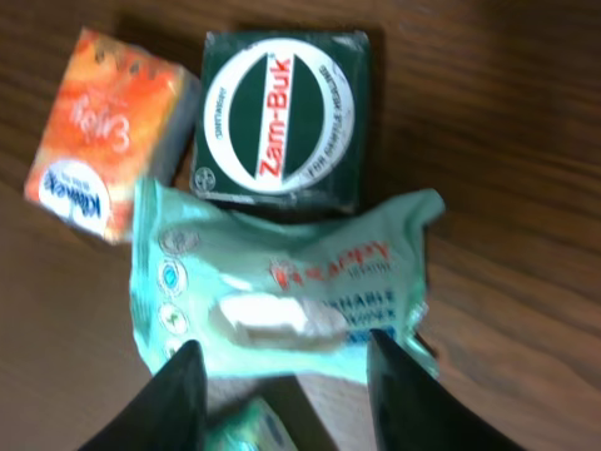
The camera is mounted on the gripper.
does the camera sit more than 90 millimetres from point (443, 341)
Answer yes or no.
Yes
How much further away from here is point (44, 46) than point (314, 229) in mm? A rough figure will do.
33 millimetres
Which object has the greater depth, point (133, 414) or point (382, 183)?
Point (382, 183)
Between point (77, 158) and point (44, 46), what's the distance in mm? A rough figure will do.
80 millimetres
